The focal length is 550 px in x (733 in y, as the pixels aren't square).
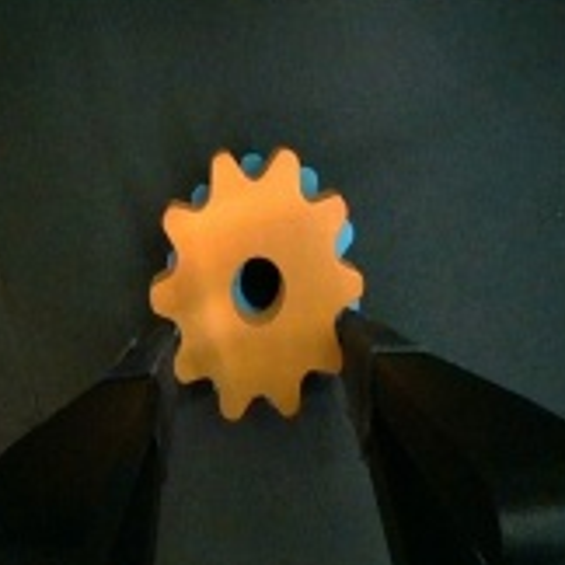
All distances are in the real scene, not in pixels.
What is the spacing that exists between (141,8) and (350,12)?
0.195 ft

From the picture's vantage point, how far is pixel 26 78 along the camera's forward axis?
14.9cm

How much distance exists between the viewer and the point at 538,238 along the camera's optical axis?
170 mm

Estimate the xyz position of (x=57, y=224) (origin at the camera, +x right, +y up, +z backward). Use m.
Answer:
(-0.065, 0.012, -0.153)

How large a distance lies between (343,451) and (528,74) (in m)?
0.099

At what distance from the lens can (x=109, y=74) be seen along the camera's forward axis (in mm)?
151

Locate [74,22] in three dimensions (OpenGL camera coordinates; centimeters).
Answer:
(-5.9, 5.5, -14.9)

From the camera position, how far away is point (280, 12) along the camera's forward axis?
156 mm

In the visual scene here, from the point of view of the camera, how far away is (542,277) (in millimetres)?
171

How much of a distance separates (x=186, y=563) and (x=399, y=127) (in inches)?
4.59

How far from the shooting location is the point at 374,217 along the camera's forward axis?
0.164 metres

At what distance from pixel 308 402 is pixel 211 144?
0.064m

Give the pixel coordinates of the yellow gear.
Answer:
[270, 280]

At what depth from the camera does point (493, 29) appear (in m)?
0.163

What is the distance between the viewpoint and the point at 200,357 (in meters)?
0.135
